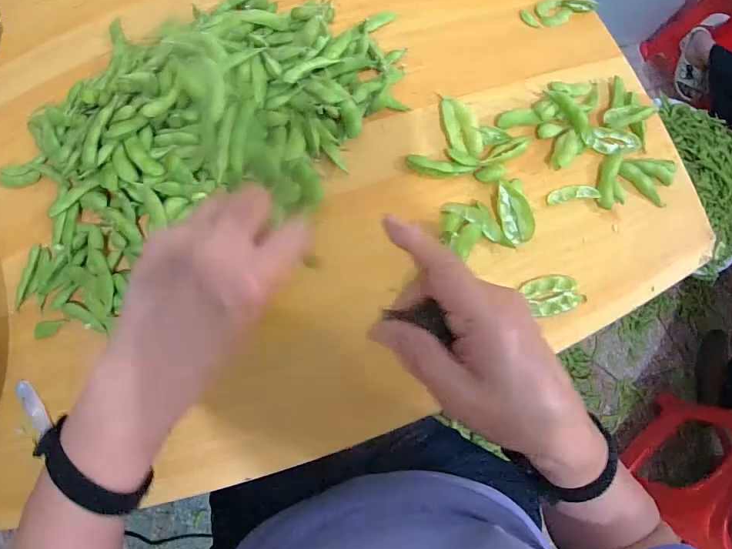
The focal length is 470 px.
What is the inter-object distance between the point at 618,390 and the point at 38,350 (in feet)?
3.937

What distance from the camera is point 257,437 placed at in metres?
0.311

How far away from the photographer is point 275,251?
221 mm

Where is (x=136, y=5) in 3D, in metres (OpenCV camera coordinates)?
(-0.226, -0.252, 0.364)

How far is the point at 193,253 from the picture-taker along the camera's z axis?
202mm

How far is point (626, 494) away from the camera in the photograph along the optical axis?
0.271m

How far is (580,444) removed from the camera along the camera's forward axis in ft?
0.726

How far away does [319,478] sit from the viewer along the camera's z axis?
1.340 feet

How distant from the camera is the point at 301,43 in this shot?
0.328 meters

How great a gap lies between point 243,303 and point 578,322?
0.259 metres

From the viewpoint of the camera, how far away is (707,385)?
1087 mm

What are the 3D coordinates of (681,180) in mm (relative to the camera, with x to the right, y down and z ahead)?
(293, -80, 363)

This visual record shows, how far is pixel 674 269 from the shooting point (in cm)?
35.2

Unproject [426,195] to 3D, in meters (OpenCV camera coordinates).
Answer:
(0.045, -0.059, 0.349)

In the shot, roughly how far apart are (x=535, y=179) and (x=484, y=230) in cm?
6.8
